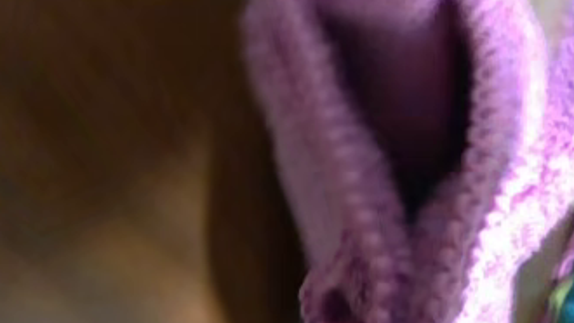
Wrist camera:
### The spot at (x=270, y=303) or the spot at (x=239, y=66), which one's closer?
the spot at (x=239, y=66)

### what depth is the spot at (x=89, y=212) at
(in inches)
about 4.4 inches

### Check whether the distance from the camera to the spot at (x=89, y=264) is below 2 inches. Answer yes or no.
no

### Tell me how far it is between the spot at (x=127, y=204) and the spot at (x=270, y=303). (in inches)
about 2.5 inches

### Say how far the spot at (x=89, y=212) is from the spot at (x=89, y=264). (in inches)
about 0.4 inches

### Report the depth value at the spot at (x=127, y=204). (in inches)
about 4.7 inches

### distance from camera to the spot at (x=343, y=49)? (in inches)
about 4.2 inches

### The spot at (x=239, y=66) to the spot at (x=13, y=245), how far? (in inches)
about 2.3 inches

